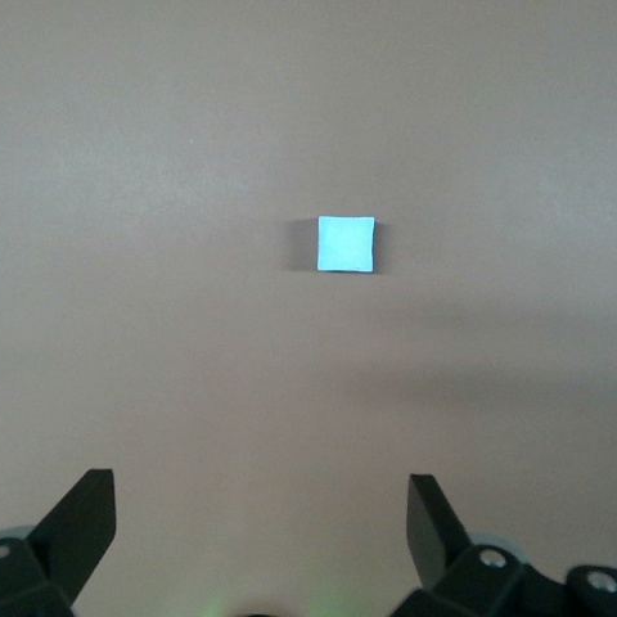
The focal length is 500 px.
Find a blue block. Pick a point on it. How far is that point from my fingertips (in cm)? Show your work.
Where the fingertips would meet: pixel (261, 502), depth ≈ 16.4 cm
Blue block: pixel (345, 237), depth ≈ 55.6 cm
Ahead = object depth − fingertip depth = 55.6 − 16.4 = 39.2 cm
Right of the fingertips ≈ 6.8 cm
Down from the fingertips ≈ -14.8 cm
Straight-line distance = √(ahead² + right² + down²) = √(39.2² + 6.8² + (-14.8)²) = 42.4 cm
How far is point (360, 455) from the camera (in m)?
0.65
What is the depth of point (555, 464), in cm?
64.2
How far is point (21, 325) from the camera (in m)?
0.64
